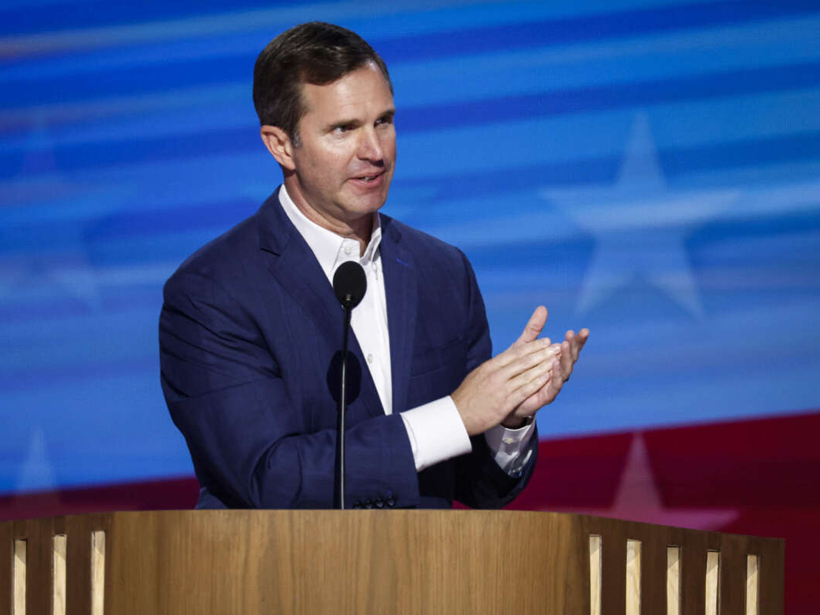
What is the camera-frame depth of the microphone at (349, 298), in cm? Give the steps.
Opposite edges: (343, 262), (343, 510)
Actual size across the line of sight ≈ 26.3 cm
Apparent size = 510 − 262 = 248 px
Focal length ≈ 9700 px
Distance from the camera = focal length × actual size ÷ apparent size = 9700 × 26.3 ÷ 248 = 1028.7 cm
